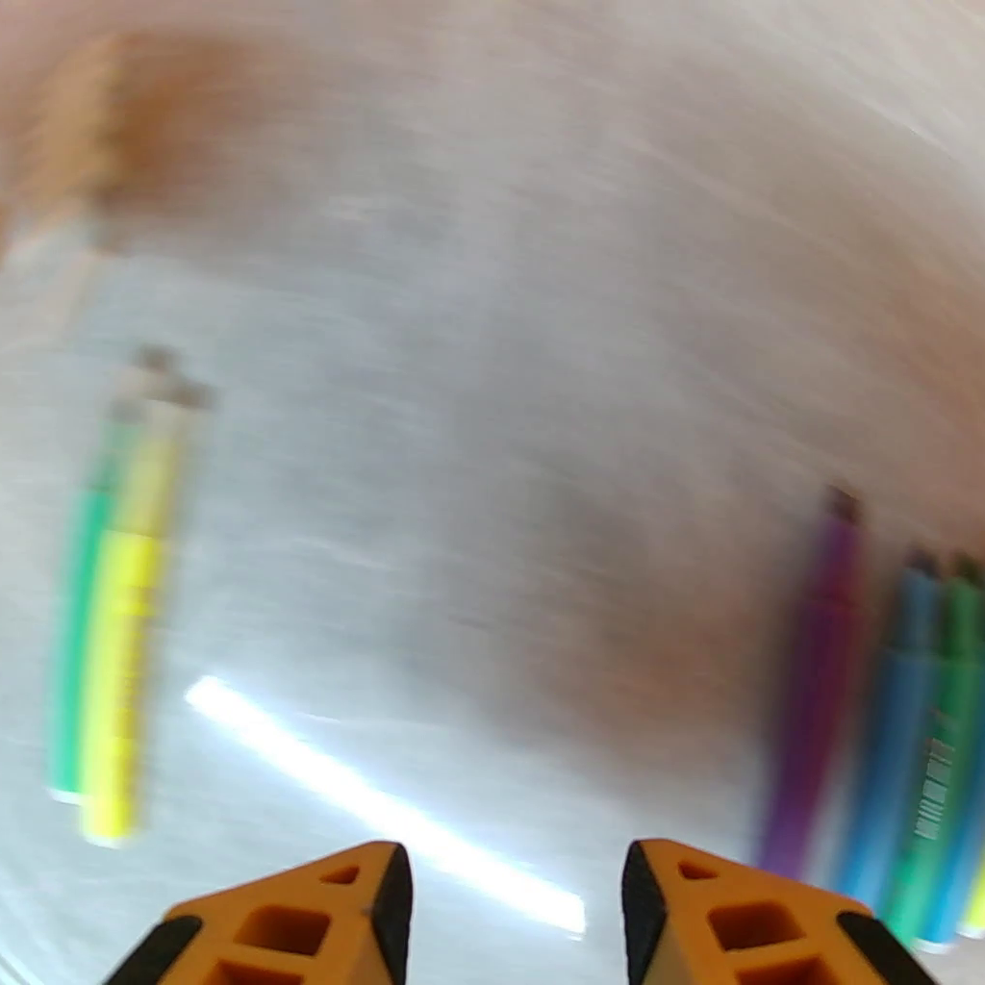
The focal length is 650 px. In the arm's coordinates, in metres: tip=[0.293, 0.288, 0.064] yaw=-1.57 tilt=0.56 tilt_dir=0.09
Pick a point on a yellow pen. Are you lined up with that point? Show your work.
Yellow pen: pixel (129, 569)
Where the gripper would land: (524, 751)
Offset right in the picture ~ -0.102 m
Offset up in the picture ~ 0.043 m
Picture right, in the arm's axes = (cos(yaw), sin(yaw)) = (cos(-1.57), sin(-1.57)) = (0.001, -1.000)
Picture up, in the arm's axes = (-sin(yaw), cos(yaw)) = (1.000, 0.001)
Move = offset right * picture right + offset up * picture up = -0.102 * (0.001, -1.000) + 0.043 * (1.000, 0.001) = (0.043, 0.102) m
Goal = tip + move = (0.293, 0.288) + (0.043, 0.102) = (0.336, 0.390) m
Length of the move = sqrt(0.043**2 + 0.102**2) = 0.111 m
Lined up (within 0.02 m)? 0.111 >= 0.02, so no
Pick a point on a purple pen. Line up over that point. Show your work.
Purple pen: pixel (829, 610)
Where the gripper would land: (524, 751)
Offset right in the picture ~ 0.074 m
Offset up in the picture ~ 0.033 m
Picture right, in the arm's axes = (cos(yaw), sin(yaw)) = (cos(-1.57), sin(-1.57)) = (0.001, -1.000)
Picture up, in the arm's axes = (-sin(yaw), cos(yaw)) = (1.000, 0.001)
Move = offset right * picture right + offset up * picture up = 0.074 * (0.001, -1.000) + 0.033 * (1.000, 0.001) = (0.033, -0.074) m
Goal = tip + move = (0.293, 0.288) + (0.033, -0.074) = (0.326, 0.214) m
Length of the move = sqrt(0.033**2 + (-0.074)**2) = 0.081 m
Lined up before the move (within 0.02 m)? 0.081 >= 0.02, so no
